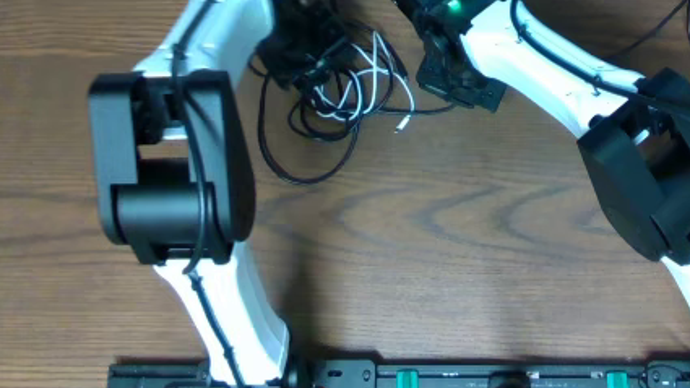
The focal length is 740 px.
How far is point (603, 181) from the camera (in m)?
0.551
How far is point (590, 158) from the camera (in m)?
0.542
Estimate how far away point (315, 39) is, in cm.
83.3
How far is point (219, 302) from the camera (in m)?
0.582
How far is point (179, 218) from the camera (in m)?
0.509
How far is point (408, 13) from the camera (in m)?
0.789
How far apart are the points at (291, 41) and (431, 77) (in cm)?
16.4
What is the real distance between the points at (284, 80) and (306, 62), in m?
0.034
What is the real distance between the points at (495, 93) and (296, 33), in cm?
23.5
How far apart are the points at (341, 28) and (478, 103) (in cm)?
17.8
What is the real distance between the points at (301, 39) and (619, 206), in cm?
40.8
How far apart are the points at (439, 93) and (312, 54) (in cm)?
15.3
